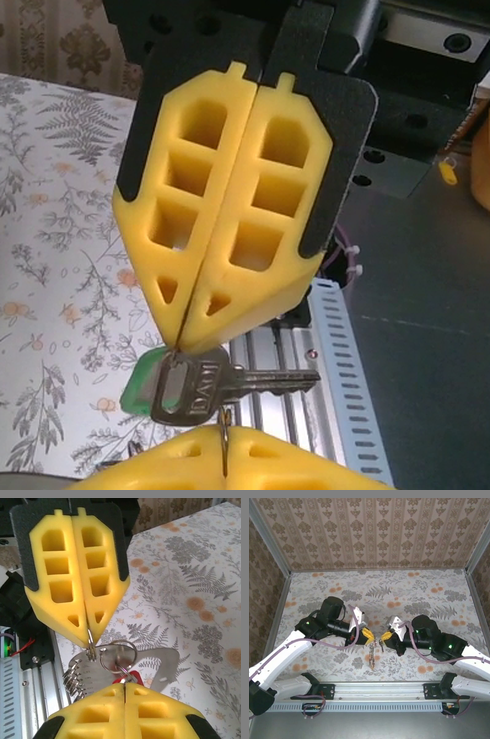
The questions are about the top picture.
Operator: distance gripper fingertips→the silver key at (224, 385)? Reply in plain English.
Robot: The silver key at (224, 385) sits 3.2 centimetres from the gripper's fingertips.
